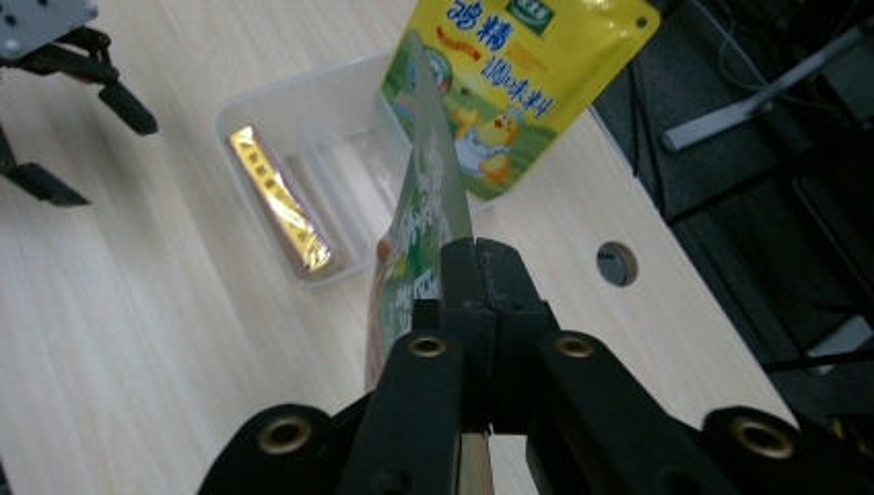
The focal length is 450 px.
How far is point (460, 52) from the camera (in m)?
0.335
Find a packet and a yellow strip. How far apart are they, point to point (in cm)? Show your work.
Packet: pixel (526, 56), depth ~ 32.2 cm
Yellow strip: pixel (308, 242), depth ~ 32.6 cm
Gap in the image plane ~ 20.7 cm
Depth gap = 32.6 - 32.2 = 0.4 cm
Distance = sqrt(gap in the image plane**2 + depth gap**2) = sqrt(20.7**2 + 0.4**2) = 20.7 cm
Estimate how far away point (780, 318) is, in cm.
128.1
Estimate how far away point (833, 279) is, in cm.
137.4
